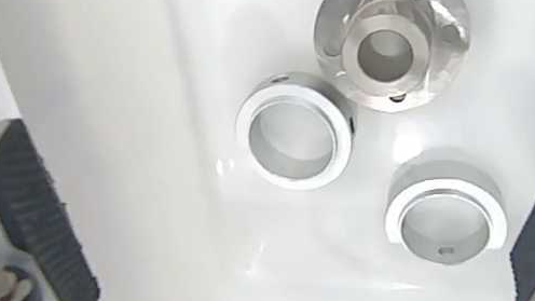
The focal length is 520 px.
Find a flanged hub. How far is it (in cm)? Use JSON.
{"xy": [391, 46], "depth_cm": 17.3}
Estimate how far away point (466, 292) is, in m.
0.244
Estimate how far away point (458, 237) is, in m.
0.228
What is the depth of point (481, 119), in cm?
20.1
